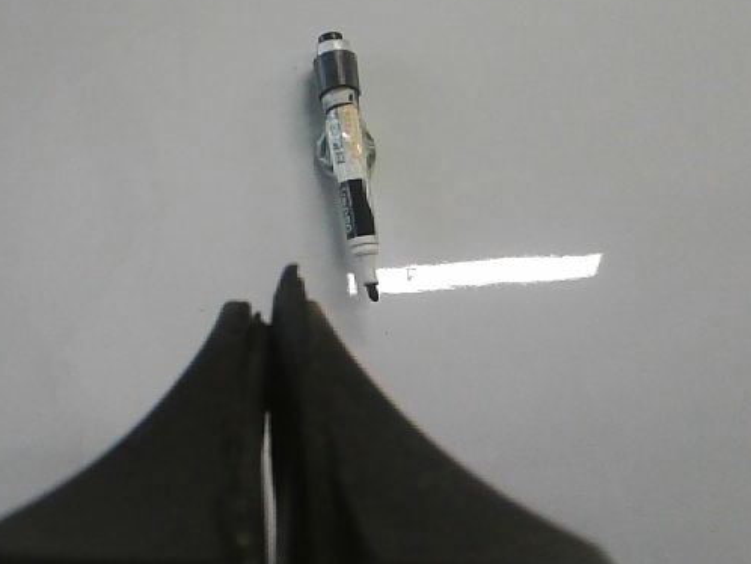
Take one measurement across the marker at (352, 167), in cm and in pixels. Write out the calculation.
True span ≈ 13.2 cm
Edge pixels: (329, 32), (375, 301)
Span in pixels = √((375 − 329)² + (301 − 32)²) = 273 px
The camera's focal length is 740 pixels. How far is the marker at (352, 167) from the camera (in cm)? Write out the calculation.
Distance from the camera = focal length × true span ÷ span in pixels = 740 × 13.2 ÷ 273 = 35.8 cm
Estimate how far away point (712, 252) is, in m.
0.362
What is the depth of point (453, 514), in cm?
6.1
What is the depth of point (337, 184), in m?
0.372
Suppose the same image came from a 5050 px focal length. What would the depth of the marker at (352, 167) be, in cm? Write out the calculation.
Distance from the camera = focal length × true span ÷ span in pixels = 5050 × 13.2 ÷ 273 = 244.2 cm
